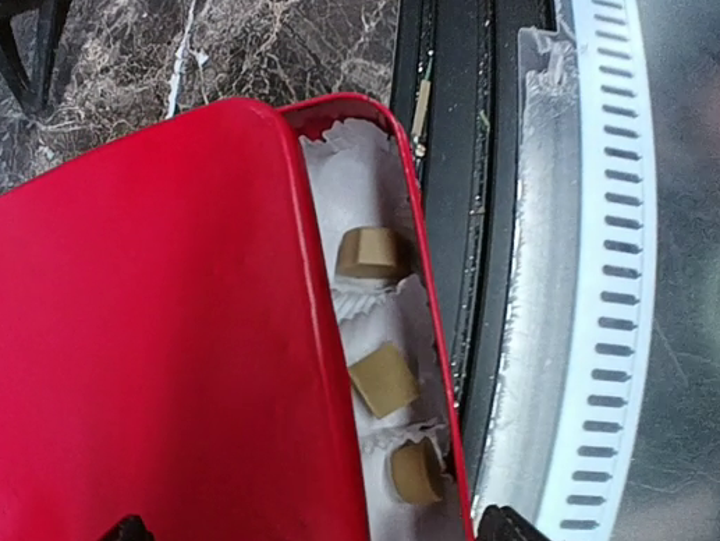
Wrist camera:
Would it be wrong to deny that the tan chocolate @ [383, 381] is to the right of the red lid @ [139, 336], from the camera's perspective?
Yes.
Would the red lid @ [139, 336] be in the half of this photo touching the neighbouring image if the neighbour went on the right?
No.
